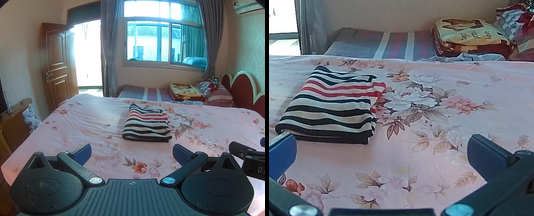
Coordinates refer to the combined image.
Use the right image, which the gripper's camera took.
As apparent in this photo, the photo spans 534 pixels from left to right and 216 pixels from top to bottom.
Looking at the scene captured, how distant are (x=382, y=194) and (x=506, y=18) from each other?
1.79 m

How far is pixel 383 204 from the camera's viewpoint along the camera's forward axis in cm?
40.8

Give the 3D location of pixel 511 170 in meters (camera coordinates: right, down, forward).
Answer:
(0.036, 0.021, 0.081)

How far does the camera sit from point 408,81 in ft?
2.57

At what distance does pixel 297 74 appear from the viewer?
816 millimetres

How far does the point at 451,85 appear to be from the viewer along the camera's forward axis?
2.498 feet

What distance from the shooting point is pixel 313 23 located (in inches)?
82.99

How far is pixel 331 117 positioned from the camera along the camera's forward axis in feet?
1.96

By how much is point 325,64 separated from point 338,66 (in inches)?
2.09

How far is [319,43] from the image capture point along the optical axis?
2181 mm

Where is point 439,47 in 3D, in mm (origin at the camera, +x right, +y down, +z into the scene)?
(260, -400, 1724)

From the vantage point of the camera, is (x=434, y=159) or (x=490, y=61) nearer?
(x=434, y=159)

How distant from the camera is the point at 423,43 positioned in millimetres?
1921

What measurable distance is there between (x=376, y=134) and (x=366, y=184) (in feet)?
0.47

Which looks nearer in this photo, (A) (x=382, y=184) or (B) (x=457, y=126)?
(A) (x=382, y=184)

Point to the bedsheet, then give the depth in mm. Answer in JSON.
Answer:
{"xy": [514, 102], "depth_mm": 659}

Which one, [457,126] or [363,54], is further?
[363,54]

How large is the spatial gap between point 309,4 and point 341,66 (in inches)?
58.92
